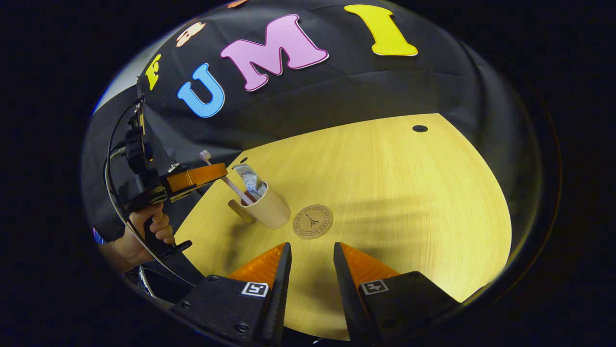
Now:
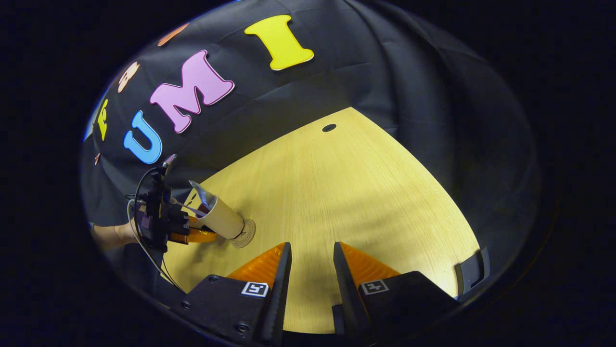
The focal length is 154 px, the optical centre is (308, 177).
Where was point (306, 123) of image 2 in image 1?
[392, 115]
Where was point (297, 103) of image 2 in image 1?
[390, 93]
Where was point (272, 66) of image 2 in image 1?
[374, 49]
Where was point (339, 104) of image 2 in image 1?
[427, 107]
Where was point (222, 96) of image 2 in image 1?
[312, 63]
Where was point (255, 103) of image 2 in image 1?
[347, 80]
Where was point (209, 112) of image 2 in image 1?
[291, 76]
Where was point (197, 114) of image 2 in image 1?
[276, 76]
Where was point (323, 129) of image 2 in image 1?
[413, 128]
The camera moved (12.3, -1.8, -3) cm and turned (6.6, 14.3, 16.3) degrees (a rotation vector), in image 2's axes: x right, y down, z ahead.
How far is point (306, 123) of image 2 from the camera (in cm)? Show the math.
Same point in image 1: (392, 115)
Lens distortion: too large to triangulate
Depth by eye ≈ 62.3 cm
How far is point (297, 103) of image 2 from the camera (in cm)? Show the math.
Same point in image 1: (390, 93)
Lens distortion: too large to triangulate
Depth by eye ≈ 54.1 cm
